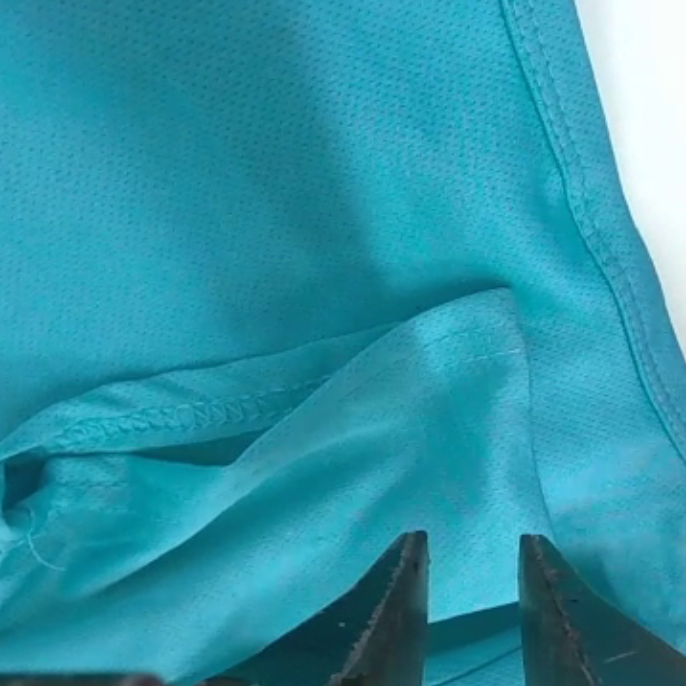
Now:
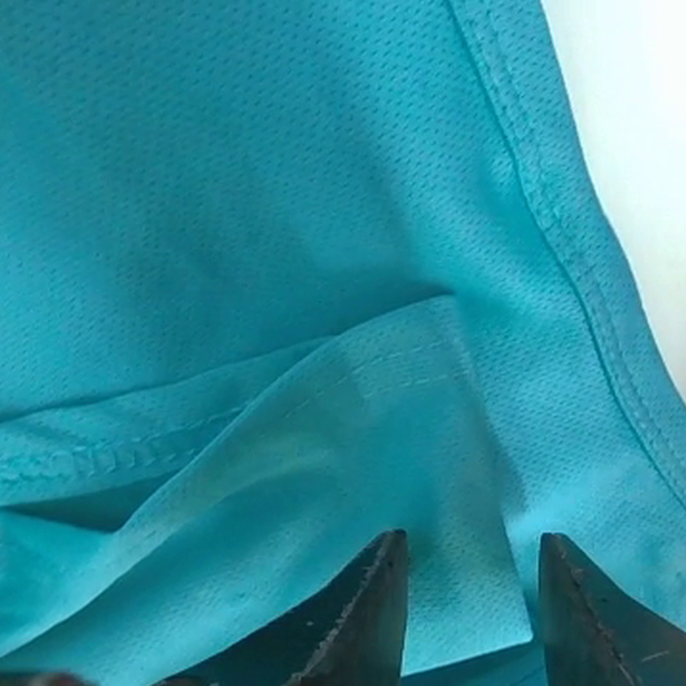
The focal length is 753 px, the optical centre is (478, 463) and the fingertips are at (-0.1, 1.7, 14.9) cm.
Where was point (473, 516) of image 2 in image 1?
[517, 479]
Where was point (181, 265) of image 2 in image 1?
[294, 255]
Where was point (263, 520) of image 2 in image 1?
[342, 473]
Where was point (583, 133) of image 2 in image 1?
[619, 157]
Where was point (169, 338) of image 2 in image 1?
[278, 315]
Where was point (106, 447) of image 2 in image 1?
[220, 403]
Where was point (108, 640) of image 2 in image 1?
[208, 569]
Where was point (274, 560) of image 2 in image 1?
[349, 510]
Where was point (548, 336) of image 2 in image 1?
[587, 327]
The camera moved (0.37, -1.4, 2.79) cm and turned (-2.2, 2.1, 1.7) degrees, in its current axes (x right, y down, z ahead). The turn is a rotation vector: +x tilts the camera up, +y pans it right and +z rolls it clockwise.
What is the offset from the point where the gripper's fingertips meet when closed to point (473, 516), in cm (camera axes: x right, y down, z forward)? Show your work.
Match in image 1: (517, 479)
Lens distortion: small
With the camera's turn undone = (517, 479) rotated by (2.2, -2.1, -1.7) degrees = (489, 449)
Disparity in y = 449 - 516 = -67 px
Pixels from centre = 449 - 463 = -14 px
Depth = (focal length × move down - pixels from centre × move ahead) / disparity = (753 × (-1.4) - (-14) × 2.79) / (-67) = (-1054.2 - (-39.06)) / (-67) = -1015.14 / (-67) = 15.2 cm
Right of the camera = (x - centre x) × depth / focal length = (473 - 478) × 15.2 / 753 = -0.1 cm
Down from the camera = (y - centre y) × depth / focal length = (516 - 463) × 15.2 / 753 = 1.1 cm
Offset = (right, down, depth) - fingertips = (-0.1, 1.1, 15.2) - (-0.1, 1.7, 14.9) = (0.0, -0.6, 0.3) cm
Between the fingers? maybe
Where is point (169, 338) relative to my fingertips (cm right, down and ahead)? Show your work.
Match in image 1: (278, 315)
Lens distortion: small
With the camera's turn undone = (278, 315) rotated by (2.2, -2.1, -1.7) degrees = (242, 290)
Disparity in x = 242 - 169 = 73 px
Pixels from centre = 242 - 478 = -236 px
Depth = (focal length × move right - pixels from centre × move ahead) / disparity = (753 × 0.37 - (-236) × 2.79) / 73 = (278.61 - (-658.44)) / 73 = 937.05 / 73 = 12.8 cm
Right of the camera = (x - centre x) × depth / focal length = (169 - 478) × 12.8 / 753 = -5.3 cm
Down from the camera = (y - centre y) × depth / focal length = (338 - 463) × 12.8 / 753 = -2.1 cm
Offset = (right, down, depth) - fingertips = (-5.3, -2.1, 12.8) - (-0.1, 1.7, 14.9) = (-5.2, -3.8, -2.1) cm
Between the fingers? no
